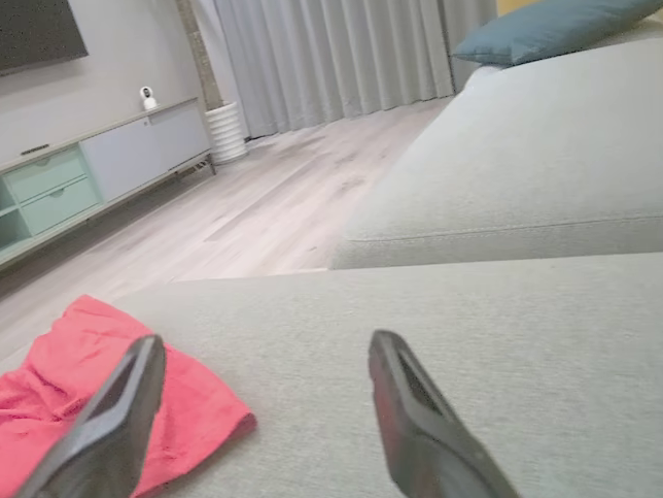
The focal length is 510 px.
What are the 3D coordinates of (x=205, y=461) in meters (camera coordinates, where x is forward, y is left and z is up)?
(0.266, 0.070, -0.118)

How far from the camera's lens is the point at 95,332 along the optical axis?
37.2 cm

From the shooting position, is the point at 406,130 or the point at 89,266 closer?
the point at 89,266

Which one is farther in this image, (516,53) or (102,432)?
(516,53)

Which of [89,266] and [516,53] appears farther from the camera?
[89,266]

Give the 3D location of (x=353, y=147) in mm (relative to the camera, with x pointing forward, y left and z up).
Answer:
(2924, -111, 550)

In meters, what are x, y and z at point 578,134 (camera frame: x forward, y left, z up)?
(0.707, -0.309, 0.142)

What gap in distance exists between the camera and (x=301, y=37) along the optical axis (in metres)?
3.905

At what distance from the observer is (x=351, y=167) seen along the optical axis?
2.513m

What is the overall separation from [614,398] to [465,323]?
0.106 meters

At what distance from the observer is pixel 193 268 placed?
5.679ft

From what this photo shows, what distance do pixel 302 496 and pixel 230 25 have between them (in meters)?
4.290

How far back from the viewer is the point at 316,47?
3.900 m

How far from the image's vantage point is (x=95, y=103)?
9.414 feet

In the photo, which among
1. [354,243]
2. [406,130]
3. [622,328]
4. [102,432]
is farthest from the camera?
[406,130]

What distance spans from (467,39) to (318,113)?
7.697 ft

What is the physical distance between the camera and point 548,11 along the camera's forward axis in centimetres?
163.6

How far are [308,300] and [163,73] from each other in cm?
337.5

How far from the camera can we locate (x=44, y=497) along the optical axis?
61 millimetres

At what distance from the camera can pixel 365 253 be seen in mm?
658

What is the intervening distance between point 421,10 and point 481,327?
11.936ft

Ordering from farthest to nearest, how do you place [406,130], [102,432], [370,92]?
[370,92]
[406,130]
[102,432]

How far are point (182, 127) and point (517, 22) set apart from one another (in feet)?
6.610
